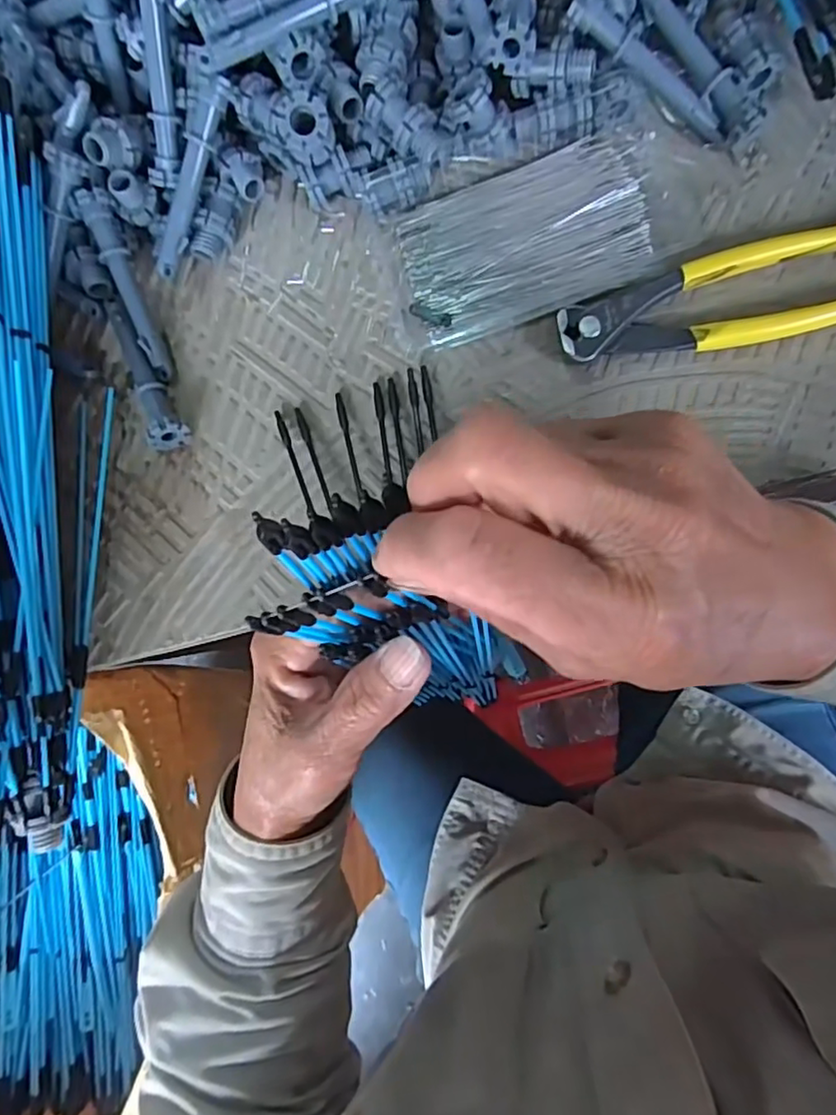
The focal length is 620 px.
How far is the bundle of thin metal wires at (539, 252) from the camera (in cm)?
31.8
